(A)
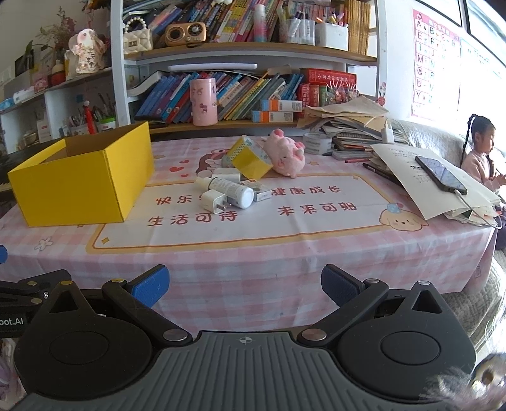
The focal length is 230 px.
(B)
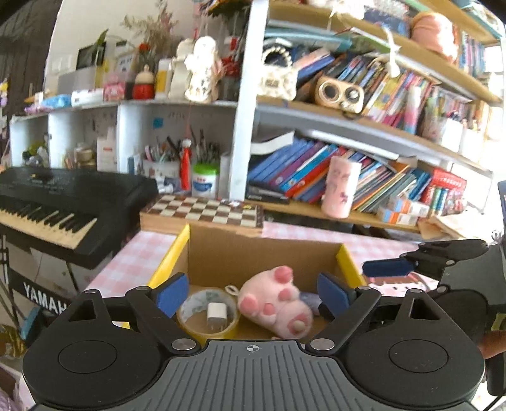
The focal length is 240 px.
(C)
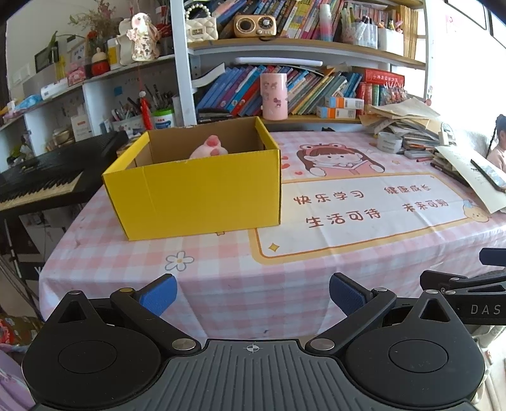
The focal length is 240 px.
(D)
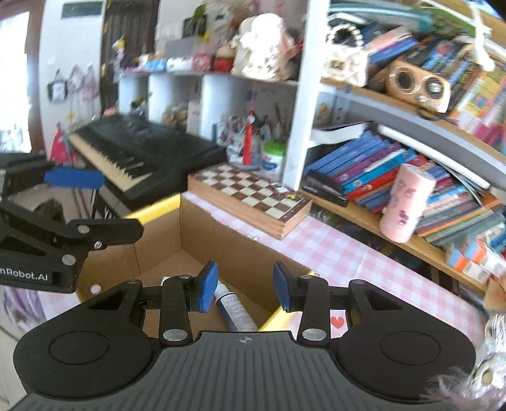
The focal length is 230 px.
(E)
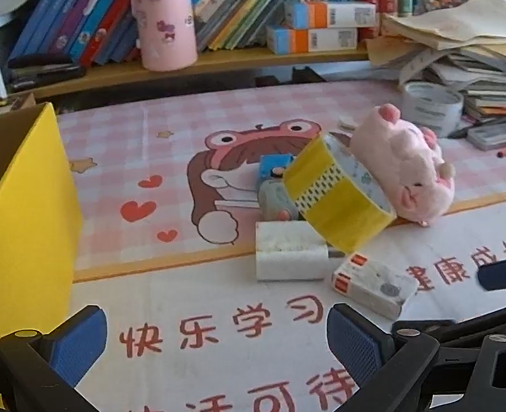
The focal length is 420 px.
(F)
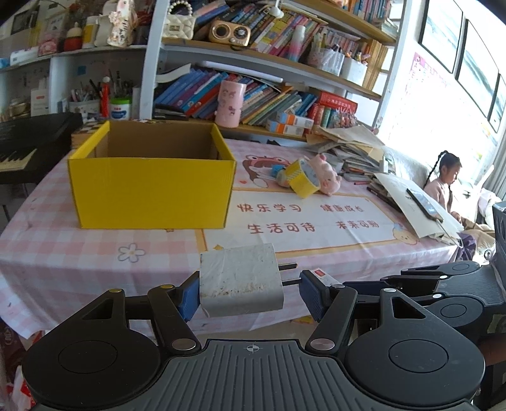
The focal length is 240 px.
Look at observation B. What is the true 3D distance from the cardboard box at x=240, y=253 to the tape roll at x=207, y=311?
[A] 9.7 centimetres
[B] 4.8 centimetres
[A]
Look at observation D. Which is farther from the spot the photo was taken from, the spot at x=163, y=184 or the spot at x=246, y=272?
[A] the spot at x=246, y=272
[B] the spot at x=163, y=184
[B]
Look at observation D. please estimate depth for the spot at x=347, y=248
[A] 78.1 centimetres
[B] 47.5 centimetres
[B]
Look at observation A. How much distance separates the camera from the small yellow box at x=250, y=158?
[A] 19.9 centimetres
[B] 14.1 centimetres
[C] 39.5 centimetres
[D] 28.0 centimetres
[C]
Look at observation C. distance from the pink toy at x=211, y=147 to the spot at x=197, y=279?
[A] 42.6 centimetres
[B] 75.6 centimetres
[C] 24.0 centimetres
[C]
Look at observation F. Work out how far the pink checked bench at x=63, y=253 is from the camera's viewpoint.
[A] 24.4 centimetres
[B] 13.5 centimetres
[A]
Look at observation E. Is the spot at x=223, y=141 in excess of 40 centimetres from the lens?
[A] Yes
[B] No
[A]
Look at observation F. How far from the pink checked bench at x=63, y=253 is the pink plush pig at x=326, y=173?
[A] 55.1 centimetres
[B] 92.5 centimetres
[A]
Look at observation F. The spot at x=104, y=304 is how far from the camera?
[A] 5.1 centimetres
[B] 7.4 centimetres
[B]
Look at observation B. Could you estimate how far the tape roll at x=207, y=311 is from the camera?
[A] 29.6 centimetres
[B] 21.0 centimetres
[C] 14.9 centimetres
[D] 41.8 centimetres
[A]
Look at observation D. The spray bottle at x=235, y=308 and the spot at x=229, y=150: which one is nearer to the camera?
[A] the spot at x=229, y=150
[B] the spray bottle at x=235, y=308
[B]
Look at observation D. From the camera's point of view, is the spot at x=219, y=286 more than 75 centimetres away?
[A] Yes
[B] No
[B]
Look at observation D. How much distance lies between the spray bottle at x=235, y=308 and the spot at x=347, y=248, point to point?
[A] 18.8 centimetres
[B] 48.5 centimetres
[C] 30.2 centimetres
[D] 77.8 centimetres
[C]
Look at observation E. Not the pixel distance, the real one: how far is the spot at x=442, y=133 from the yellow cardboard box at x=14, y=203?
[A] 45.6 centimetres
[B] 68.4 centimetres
[A]
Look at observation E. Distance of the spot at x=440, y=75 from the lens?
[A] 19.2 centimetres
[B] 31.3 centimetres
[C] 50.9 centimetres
[C]
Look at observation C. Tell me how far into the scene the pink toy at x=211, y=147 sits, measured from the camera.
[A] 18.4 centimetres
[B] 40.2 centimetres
[B]
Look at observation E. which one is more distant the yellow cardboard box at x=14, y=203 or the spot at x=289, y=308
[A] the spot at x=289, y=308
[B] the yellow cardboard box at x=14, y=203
[A]
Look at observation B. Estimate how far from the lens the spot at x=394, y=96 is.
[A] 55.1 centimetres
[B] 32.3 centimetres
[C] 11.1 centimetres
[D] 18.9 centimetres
[A]
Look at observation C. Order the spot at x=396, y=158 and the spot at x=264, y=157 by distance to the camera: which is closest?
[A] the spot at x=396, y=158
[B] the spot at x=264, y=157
[B]
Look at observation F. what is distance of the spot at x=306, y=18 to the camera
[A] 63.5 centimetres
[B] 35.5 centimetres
[A]
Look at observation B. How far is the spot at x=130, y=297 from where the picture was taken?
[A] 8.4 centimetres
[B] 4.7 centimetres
[A]
